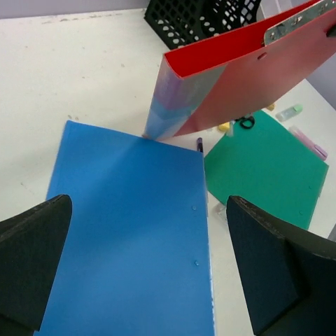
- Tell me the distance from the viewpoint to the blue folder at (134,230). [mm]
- 387 mm.
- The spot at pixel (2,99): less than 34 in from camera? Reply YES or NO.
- YES.
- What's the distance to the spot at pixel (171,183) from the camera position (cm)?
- 45.3 cm.
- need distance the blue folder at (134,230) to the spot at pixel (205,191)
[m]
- 0.150 m.
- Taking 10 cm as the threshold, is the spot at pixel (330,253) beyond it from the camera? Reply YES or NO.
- NO.
